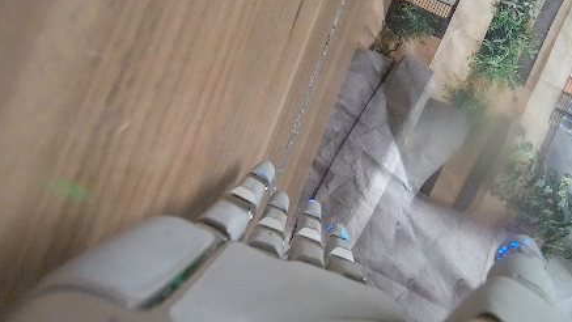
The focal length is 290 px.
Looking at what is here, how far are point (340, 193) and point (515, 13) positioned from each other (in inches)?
18.91

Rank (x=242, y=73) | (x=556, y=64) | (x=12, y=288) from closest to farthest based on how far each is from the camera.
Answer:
(x=12, y=288), (x=242, y=73), (x=556, y=64)

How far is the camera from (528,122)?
50.4 cm

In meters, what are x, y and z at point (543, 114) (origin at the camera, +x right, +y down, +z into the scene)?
(0.499, -0.085, 0.502)

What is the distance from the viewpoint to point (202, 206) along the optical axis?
0.575ft

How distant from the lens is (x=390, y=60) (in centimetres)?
57.8

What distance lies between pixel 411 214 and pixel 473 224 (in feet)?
0.424

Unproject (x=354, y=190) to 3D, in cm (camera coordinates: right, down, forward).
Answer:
(13.7, 5.4, 56.0)

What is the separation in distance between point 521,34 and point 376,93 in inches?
12.04

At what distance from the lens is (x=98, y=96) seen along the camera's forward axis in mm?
92

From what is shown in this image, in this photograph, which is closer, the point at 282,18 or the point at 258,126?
the point at 282,18

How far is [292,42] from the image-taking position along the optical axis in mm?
226

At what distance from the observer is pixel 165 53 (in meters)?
0.111

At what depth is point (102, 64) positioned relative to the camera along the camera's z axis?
91 millimetres

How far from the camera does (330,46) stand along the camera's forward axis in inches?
13.86

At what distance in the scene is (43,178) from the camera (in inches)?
3.36

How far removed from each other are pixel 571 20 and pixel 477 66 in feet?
0.688

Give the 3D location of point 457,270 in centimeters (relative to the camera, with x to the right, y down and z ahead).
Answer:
(33.7, 19.8, 51.3)

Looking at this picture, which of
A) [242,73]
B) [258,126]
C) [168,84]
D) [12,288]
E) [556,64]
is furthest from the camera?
[556,64]

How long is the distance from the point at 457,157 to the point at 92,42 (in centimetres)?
58.7

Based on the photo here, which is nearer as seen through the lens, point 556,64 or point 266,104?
point 266,104

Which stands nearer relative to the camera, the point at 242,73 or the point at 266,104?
the point at 242,73
